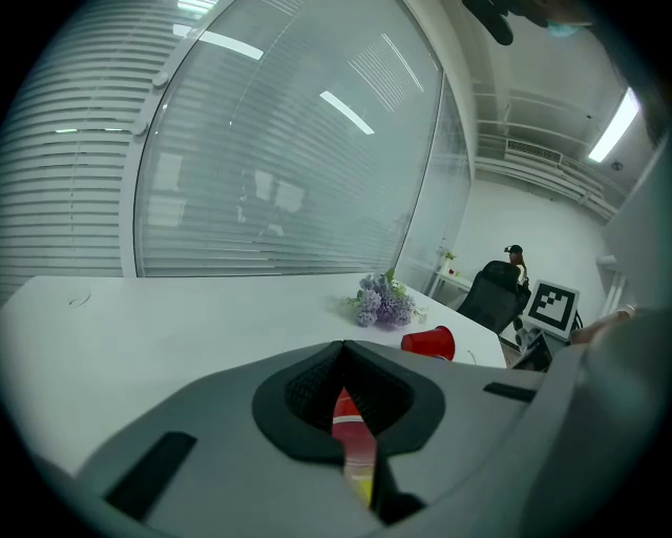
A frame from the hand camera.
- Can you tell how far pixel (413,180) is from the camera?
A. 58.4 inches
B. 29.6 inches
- B
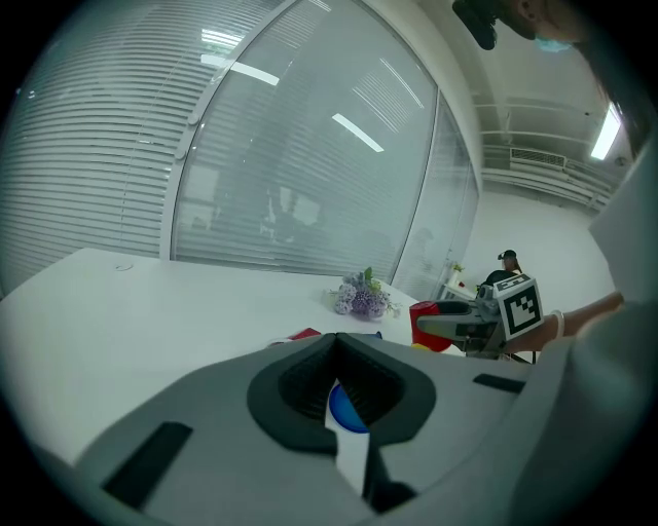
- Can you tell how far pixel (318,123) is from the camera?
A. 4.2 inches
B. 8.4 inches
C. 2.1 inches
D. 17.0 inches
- D
